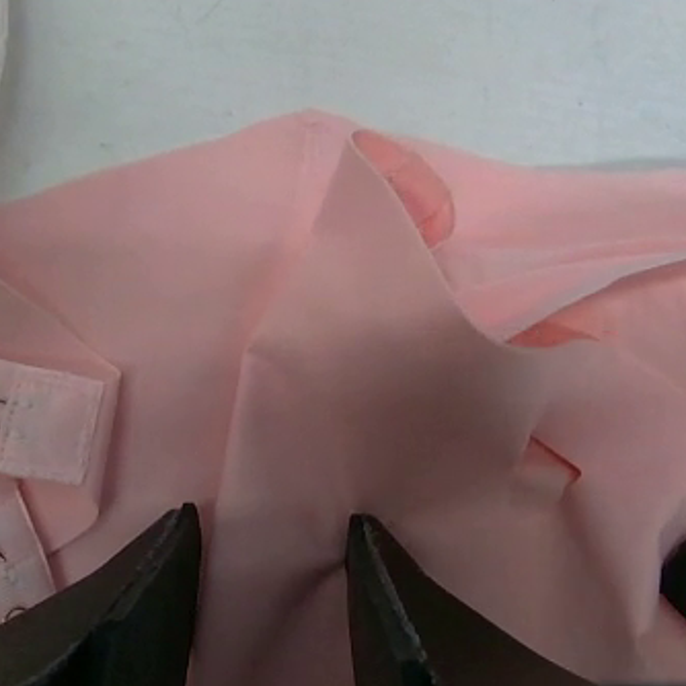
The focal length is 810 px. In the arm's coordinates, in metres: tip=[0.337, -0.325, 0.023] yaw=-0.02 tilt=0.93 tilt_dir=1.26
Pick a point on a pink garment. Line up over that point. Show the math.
Pink garment: at (555, 372)
Where the gripper would land: (264, 527)
Gap right in the image ≈ 0.062 m
Gap up in the image ≈ 0.031 m
Image right, in the arm's axes = (cos(yaw), sin(yaw)) = (cos(-0.02), sin(-0.02)) = (1.000, -0.020)
Image up, in the arm's axes = (-sin(yaw), cos(yaw)) = (0.020, 1.000)
Move = gap right * image right + gap up * image up = 0.062 * (1.000, -0.020) + 0.031 * (0.020, 1.000) = (0.063, 0.030) m
Target = tip + move = (0.337, -0.325) + (0.063, 0.030) = (0.400, -0.295) m
Length of the move = sqrt(0.063^2 + 0.030^2) = 0.070 m
Lined up before moving (within 0.02 m)? 0.070 >= 0.02, so no
